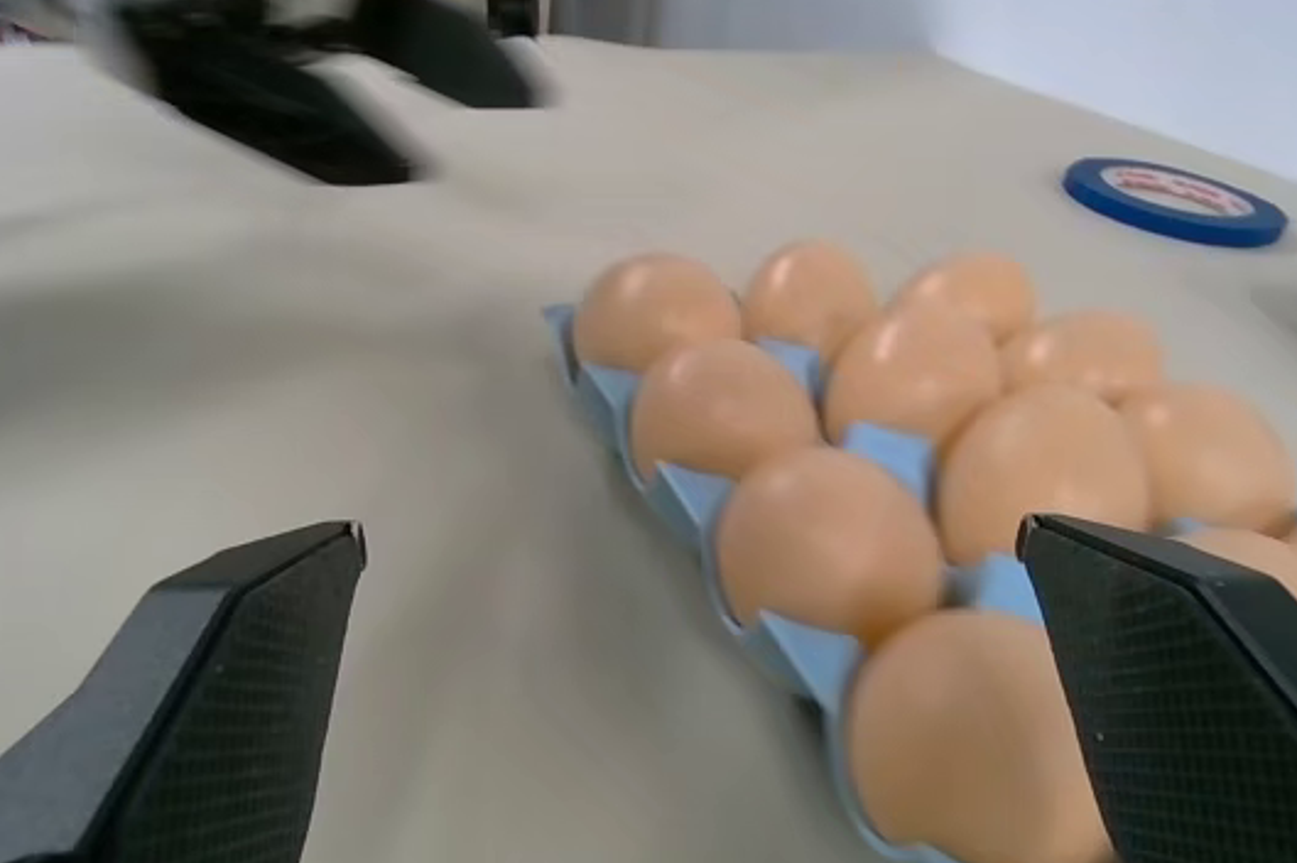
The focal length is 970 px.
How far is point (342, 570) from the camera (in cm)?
9.7
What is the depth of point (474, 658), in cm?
19.5
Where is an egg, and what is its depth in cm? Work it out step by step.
Location: (827, 545)
Endpoints: (720, 524), (940, 562)
Span in pixels = sqrt((940 - 720)**2 + (562 - 524)**2) = 223 px
Actual span ~ 4.2 cm
Depth = focal length * actual span / span in pixels = 970 * 4.2 / 223 = 18.3 cm
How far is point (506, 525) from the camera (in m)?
0.233
